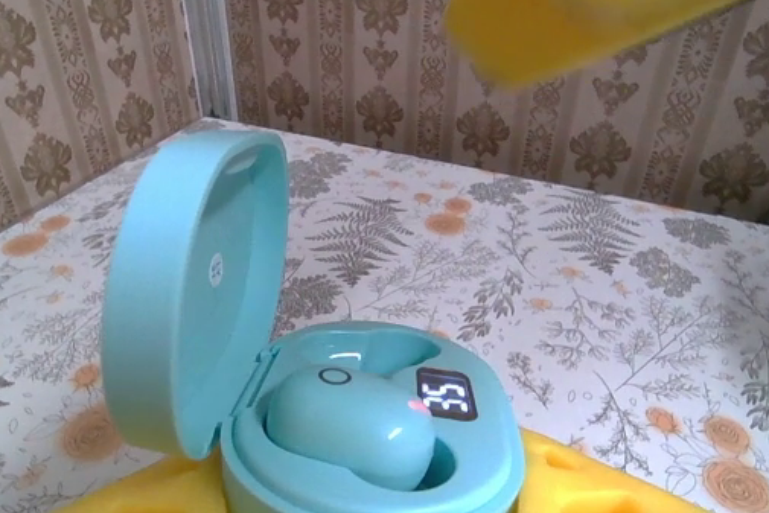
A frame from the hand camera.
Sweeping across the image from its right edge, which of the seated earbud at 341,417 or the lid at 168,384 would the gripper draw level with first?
the seated earbud
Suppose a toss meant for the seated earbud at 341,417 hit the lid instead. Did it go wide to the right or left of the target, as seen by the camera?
left
